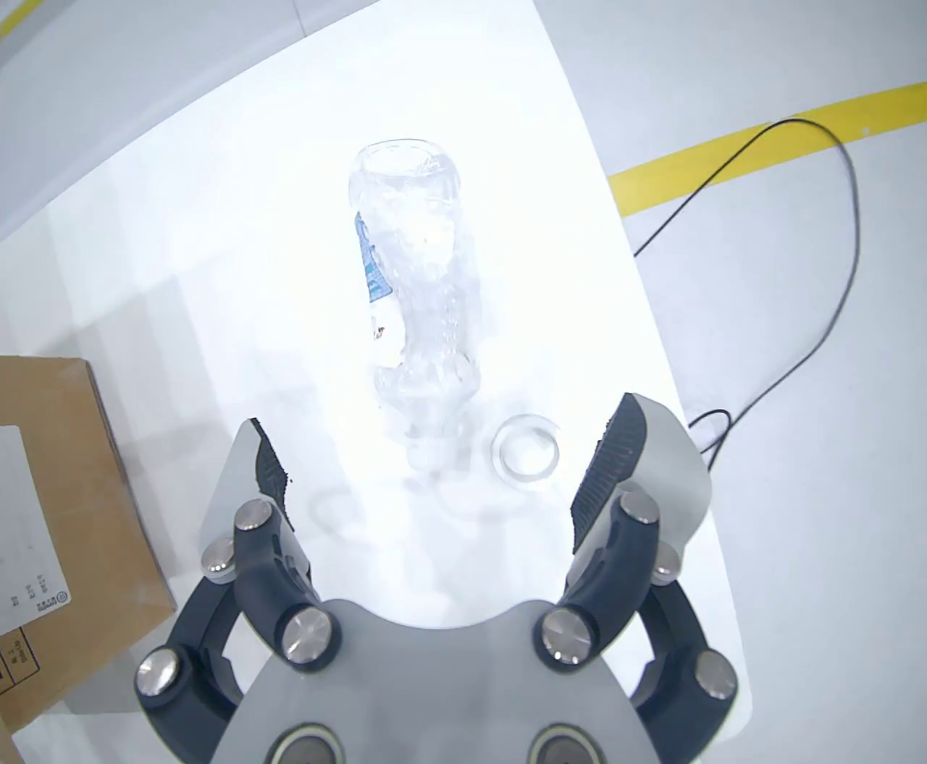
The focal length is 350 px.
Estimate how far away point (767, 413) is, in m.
0.765
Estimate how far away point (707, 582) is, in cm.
22.3
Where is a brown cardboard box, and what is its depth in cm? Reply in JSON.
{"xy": [120, 595], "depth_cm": 25.8}
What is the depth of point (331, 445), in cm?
25.6
